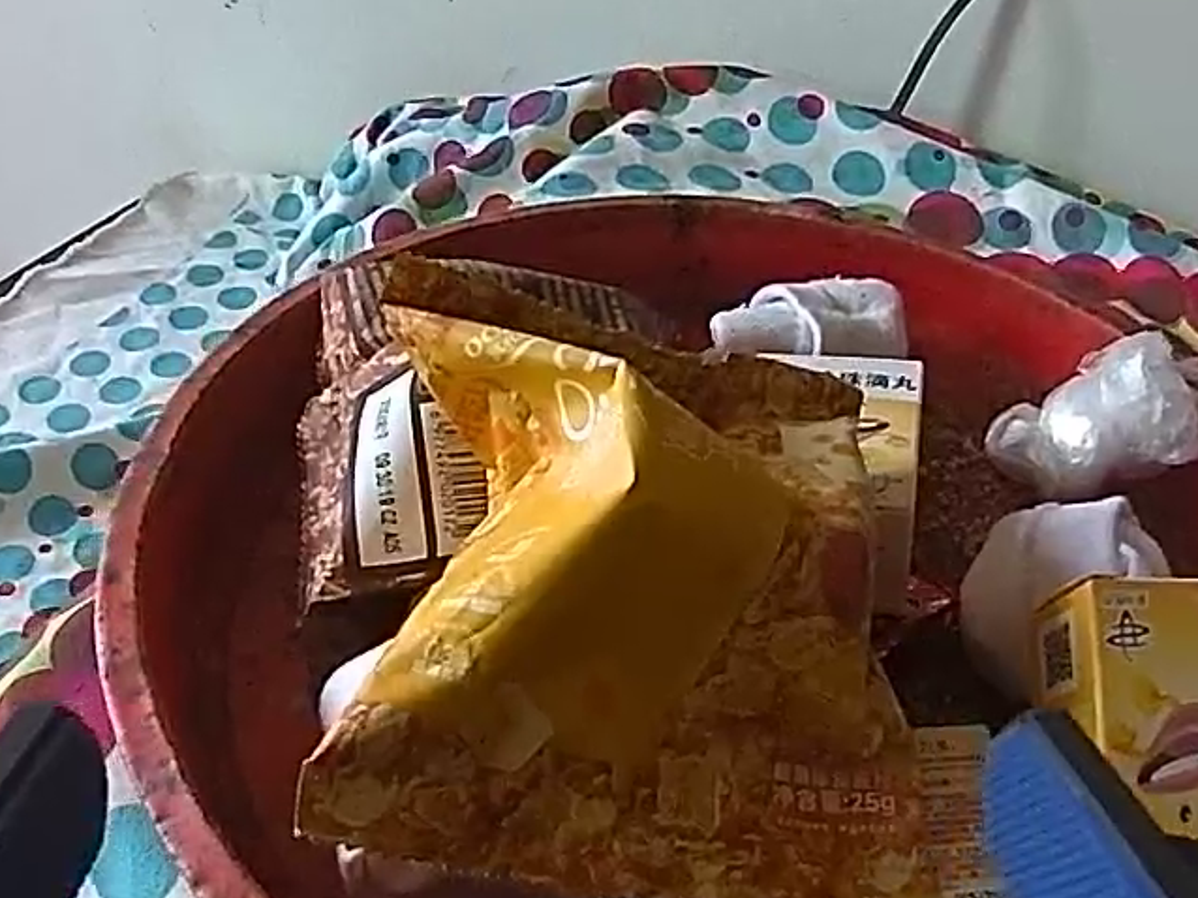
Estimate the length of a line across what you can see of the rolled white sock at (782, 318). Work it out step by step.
Actual size ≈ 6.1 cm
Edge pixels: (712, 318), (904, 318)
Apparent size = 904 - 712 = 192 px
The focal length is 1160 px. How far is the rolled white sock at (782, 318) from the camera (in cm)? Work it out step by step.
Distance = focal length * actual size / apparent size = 1160 * 6.1 / 192 = 36.9 cm
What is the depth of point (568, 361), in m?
0.208
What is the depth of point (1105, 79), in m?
0.499
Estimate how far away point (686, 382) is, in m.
0.245
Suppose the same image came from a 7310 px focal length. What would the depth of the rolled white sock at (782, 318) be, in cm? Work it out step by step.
Distance = focal length * actual size / apparent size = 7310 * 6.1 / 192 = 232.2 cm
